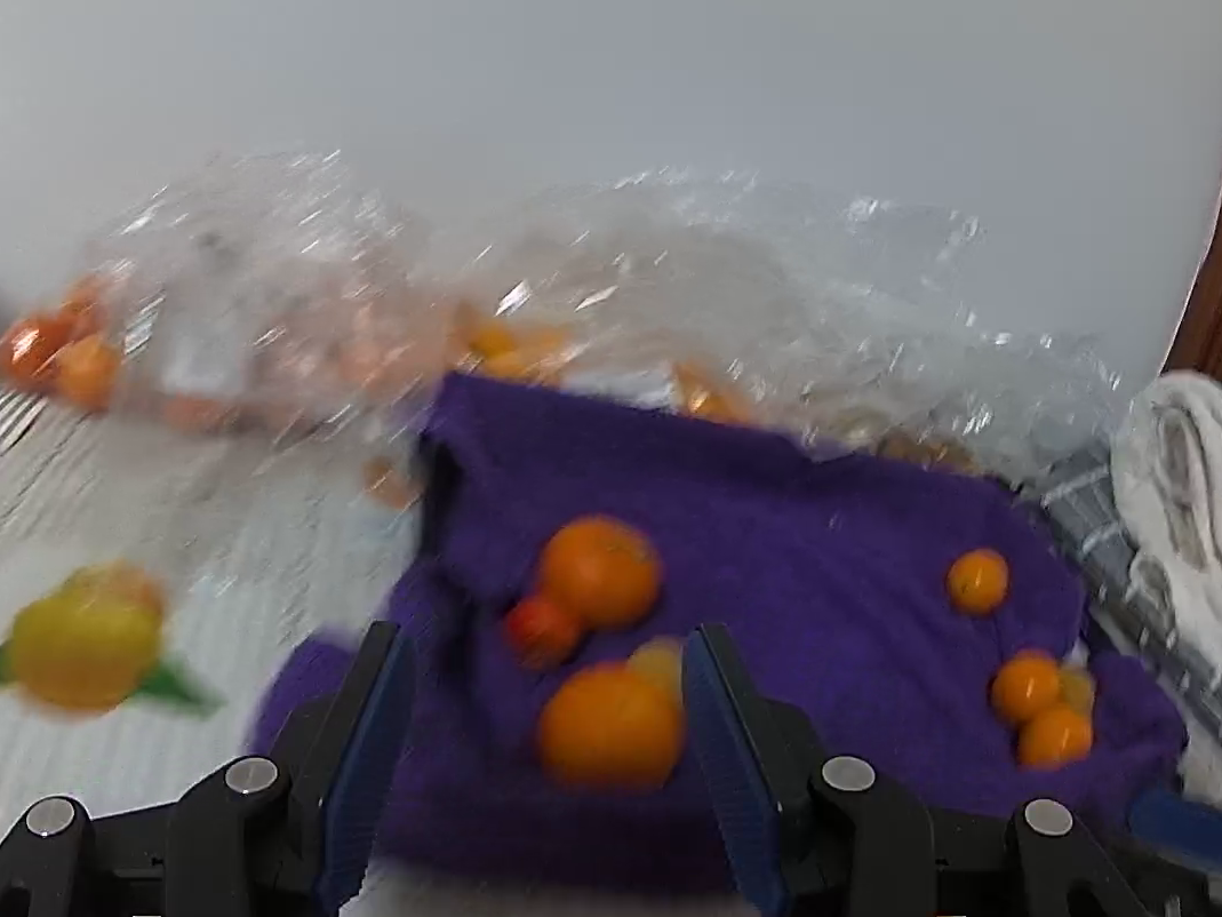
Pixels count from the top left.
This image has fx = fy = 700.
> Which object has the greater depth, the purple towel at pixel (823, 563) or the fruit at pixel (1027, 680)?
purple towel
> At what distance from the camera does the orange at pixel (601, 567) appear (cm)?
23.0
> Not the length, the width: how wide is the orange at pixel (601, 567) (cm)?
4.2
> Find the distance between the fruit at pixel (1027, 680) and the purple towel at pixel (823, 563). I need it in cm.
11.2
